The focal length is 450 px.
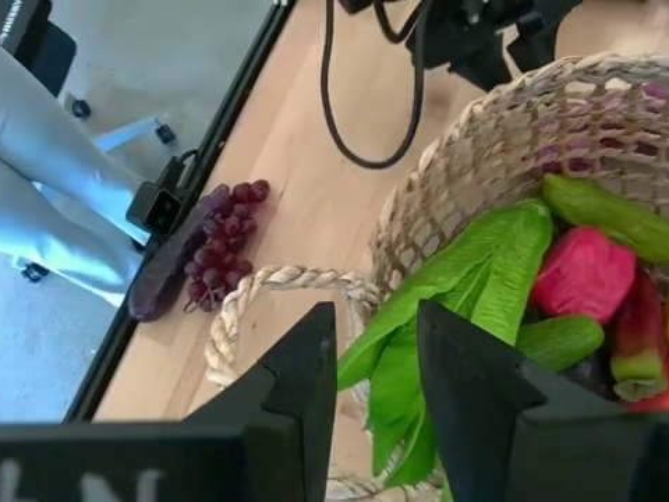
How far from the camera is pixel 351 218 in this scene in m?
0.465

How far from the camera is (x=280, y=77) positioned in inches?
21.10

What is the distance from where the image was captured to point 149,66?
1673mm

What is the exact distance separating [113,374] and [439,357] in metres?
0.474

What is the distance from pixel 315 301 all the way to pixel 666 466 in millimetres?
413

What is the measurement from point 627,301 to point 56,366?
1511 mm

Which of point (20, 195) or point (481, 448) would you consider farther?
point (20, 195)

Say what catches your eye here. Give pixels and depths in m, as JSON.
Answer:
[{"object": "basket", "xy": [520, 140], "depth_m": 0.325}]

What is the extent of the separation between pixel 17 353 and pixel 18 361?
0.094 feet

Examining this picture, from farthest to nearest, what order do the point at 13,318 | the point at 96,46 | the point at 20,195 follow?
the point at 96,46 > the point at 13,318 > the point at 20,195

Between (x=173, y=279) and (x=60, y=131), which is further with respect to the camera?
(x=60, y=131)

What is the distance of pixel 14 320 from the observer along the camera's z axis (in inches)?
55.90

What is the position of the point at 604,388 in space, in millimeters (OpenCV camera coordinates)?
(190, 97, 311)

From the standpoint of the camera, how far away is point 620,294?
0.313 m

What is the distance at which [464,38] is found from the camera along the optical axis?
353 mm

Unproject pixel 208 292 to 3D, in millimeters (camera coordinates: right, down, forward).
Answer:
(-125, 41, 442)

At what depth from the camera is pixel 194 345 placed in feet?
1.506

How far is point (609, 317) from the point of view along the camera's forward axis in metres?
0.313
